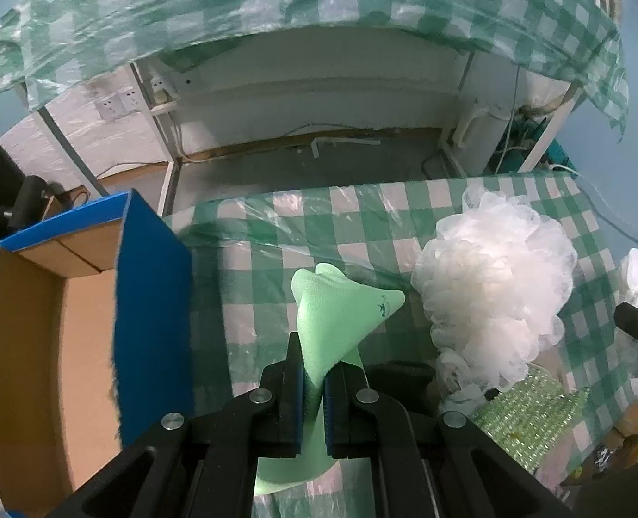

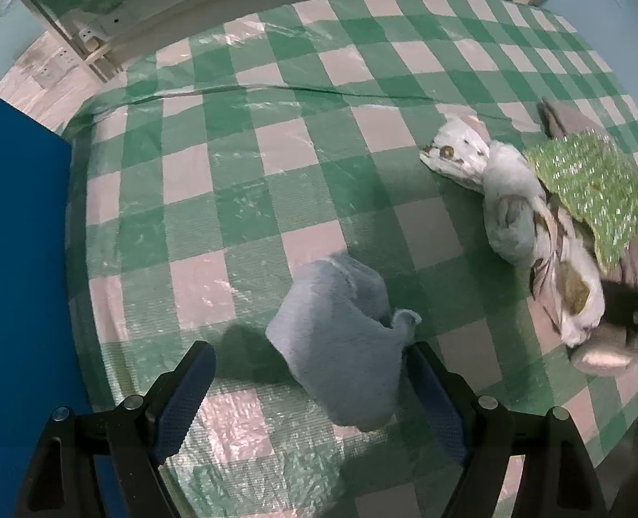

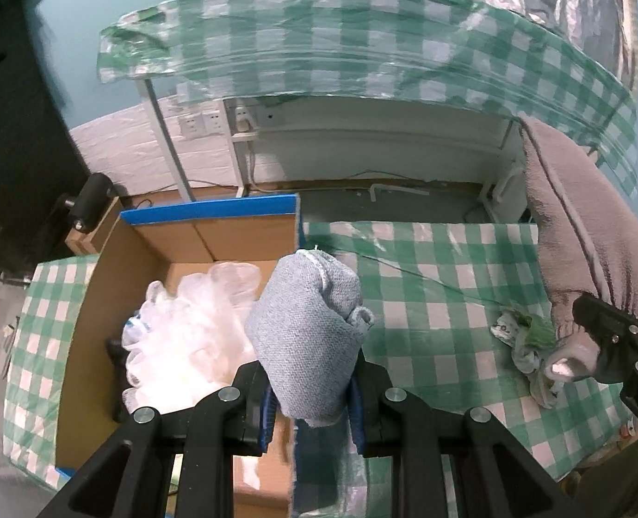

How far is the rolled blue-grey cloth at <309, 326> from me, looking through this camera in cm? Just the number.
8.2

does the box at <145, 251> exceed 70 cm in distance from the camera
No

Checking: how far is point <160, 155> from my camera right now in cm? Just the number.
84.3

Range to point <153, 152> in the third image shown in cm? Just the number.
82.7

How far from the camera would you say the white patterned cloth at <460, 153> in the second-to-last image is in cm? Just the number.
13.2

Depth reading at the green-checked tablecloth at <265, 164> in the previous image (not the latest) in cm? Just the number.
14.7

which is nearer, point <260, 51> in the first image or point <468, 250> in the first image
point <468, 250> in the first image

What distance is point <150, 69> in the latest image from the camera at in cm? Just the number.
28.1

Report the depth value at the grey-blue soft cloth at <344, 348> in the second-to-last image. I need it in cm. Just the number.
9.6

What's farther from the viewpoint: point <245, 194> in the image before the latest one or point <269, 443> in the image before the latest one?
point <245, 194> in the image before the latest one

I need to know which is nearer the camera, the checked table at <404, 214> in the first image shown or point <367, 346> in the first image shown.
point <367, 346> in the first image shown

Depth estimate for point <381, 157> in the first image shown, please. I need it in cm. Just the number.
84.3

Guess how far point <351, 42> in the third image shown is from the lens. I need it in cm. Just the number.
27.2

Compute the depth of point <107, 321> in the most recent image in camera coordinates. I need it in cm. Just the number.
24.6

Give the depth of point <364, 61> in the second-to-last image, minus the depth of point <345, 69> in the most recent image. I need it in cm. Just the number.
-13.6

